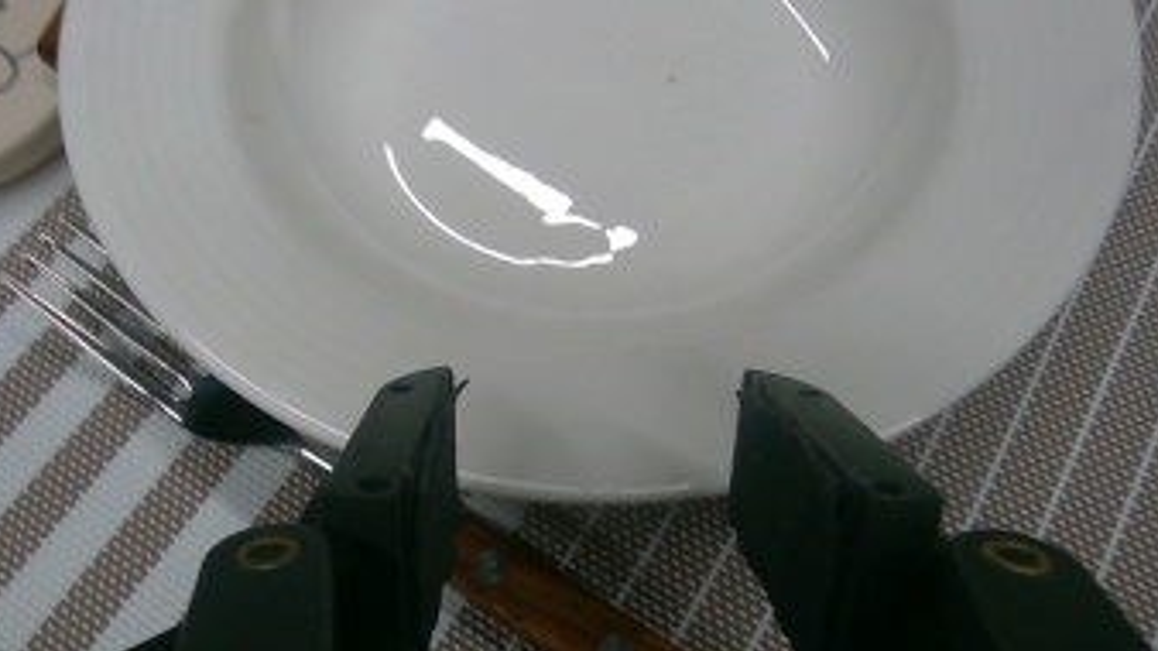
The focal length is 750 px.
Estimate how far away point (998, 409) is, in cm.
15.7
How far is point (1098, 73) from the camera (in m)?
0.141
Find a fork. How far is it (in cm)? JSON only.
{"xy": [77, 289], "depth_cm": 16.9}
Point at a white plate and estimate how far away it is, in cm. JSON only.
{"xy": [601, 200], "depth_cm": 16.7}
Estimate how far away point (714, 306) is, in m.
0.149
